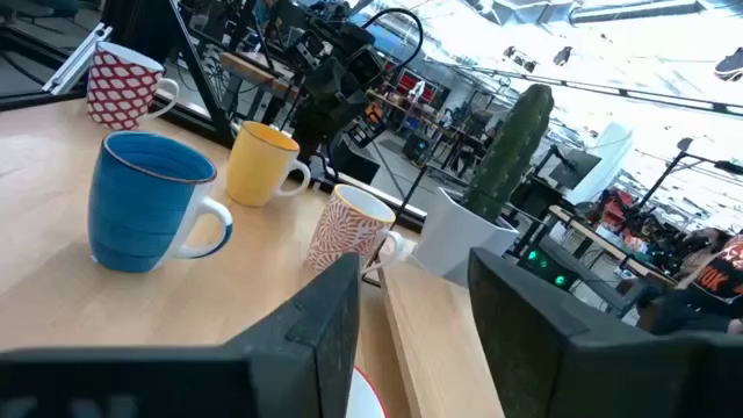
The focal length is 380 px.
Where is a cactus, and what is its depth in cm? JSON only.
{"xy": [504, 164], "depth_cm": 56.9}
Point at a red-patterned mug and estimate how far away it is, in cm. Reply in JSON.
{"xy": [124, 76], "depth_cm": 51.0}
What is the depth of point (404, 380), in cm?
32.3
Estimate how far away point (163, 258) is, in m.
0.315
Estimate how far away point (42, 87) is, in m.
0.526
